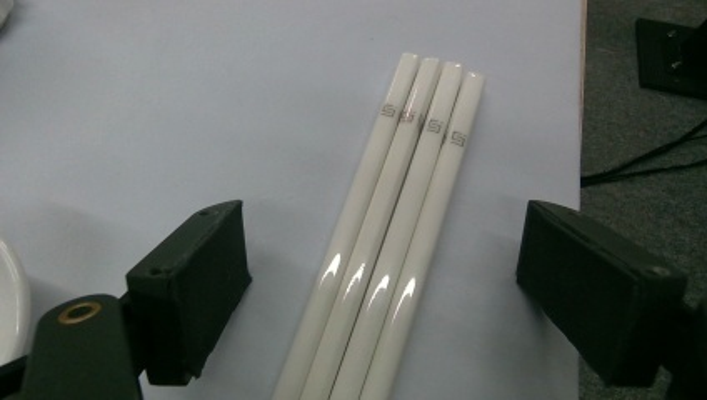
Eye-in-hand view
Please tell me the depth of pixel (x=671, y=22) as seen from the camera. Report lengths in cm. ~119.5 cm
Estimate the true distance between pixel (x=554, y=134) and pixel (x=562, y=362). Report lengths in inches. ~3.0 in
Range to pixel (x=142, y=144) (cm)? ~12.4 cm
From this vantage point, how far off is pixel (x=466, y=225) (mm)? ~111 mm
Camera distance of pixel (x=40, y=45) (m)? ~0.147 m
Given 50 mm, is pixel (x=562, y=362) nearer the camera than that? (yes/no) no
